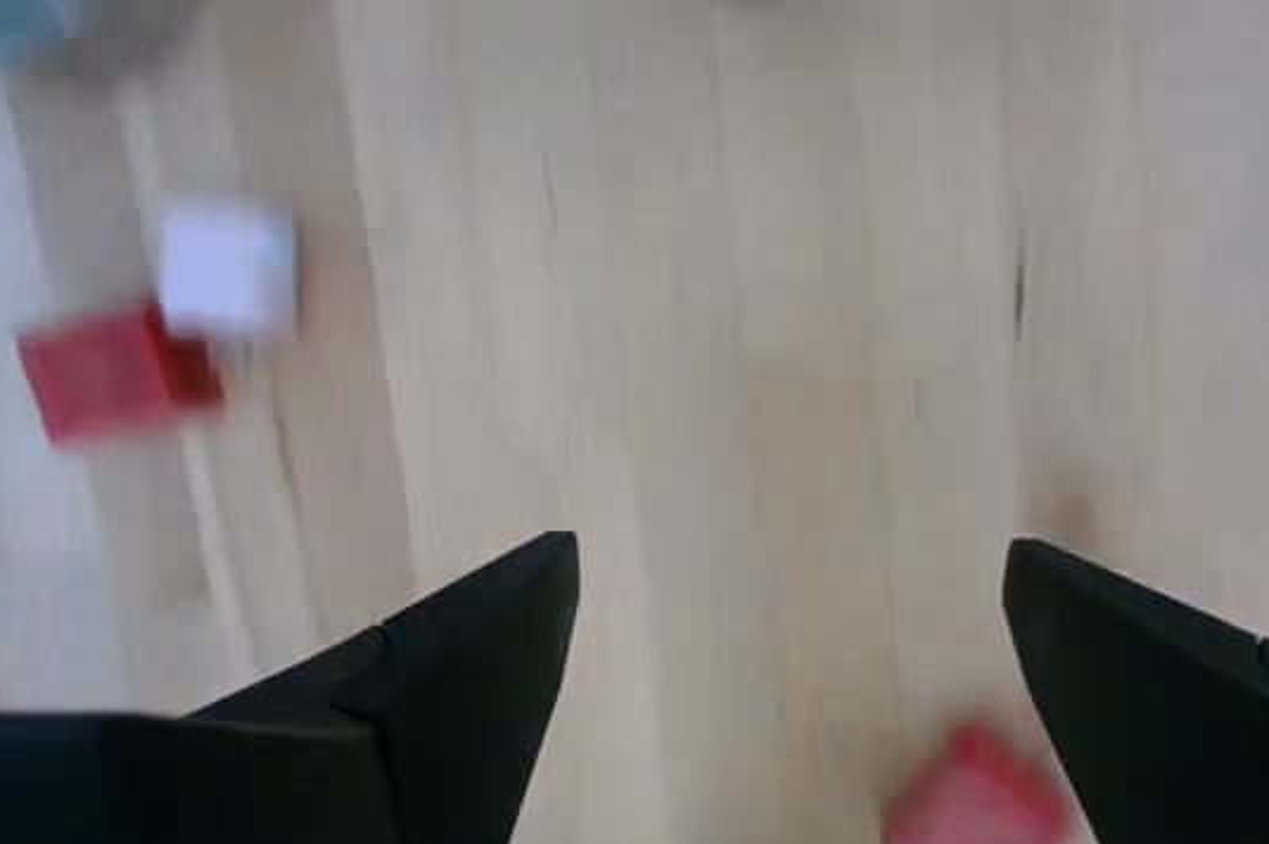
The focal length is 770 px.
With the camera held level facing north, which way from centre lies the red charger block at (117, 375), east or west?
west
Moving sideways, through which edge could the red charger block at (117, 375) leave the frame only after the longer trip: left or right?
right
